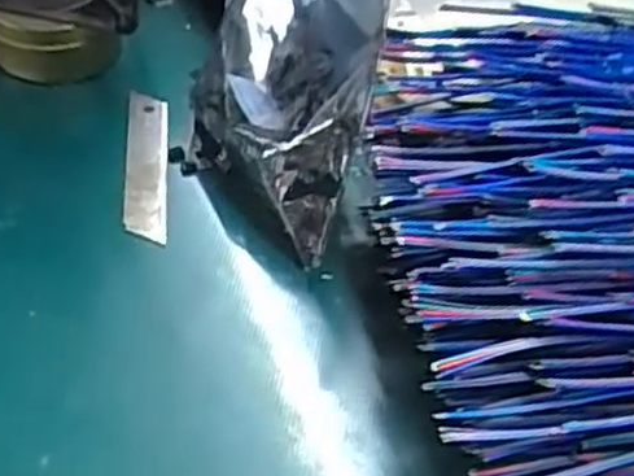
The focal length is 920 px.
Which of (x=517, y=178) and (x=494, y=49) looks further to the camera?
(x=494, y=49)

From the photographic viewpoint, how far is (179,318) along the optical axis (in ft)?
1.135

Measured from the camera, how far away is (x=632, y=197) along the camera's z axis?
0.310m

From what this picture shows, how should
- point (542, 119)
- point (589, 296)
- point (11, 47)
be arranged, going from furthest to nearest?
point (11, 47) → point (542, 119) → point (589, 296)

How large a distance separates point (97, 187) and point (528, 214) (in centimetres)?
18.9

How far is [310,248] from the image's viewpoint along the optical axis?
0.361 metres

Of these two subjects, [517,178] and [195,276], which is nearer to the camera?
[517,178]

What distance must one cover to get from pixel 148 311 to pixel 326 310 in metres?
0.071

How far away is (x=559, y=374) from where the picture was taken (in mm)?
291

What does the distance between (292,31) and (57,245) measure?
13.3 cm

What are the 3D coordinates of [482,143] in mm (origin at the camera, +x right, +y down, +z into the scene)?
(60, -34, 336)

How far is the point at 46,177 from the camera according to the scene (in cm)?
40.6

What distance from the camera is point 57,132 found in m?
0.430

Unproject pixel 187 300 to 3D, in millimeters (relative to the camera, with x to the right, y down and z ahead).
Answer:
(-50, 24, 352)

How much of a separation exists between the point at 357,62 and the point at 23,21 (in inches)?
6.91

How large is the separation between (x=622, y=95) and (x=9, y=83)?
28.0 cm

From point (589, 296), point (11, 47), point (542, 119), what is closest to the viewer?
point (589, 296)

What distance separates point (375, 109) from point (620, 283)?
0.347ft

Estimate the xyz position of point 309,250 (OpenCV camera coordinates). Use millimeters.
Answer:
(-3, 5, 362)

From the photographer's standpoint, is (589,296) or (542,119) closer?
(589,296)

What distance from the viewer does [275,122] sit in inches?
14.86

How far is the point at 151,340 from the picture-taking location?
338 mm

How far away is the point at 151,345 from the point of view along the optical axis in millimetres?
337
